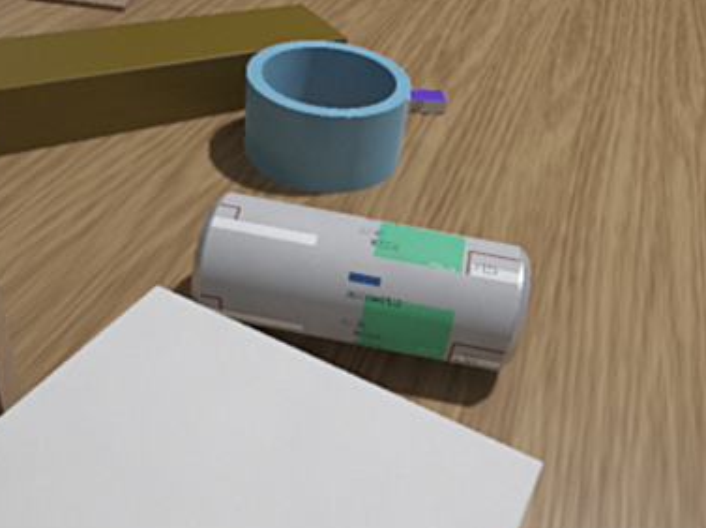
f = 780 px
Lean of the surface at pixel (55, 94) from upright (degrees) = 0
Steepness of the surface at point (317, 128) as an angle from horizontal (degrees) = 90
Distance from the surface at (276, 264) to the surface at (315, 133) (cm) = 12
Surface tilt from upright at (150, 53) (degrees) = 90
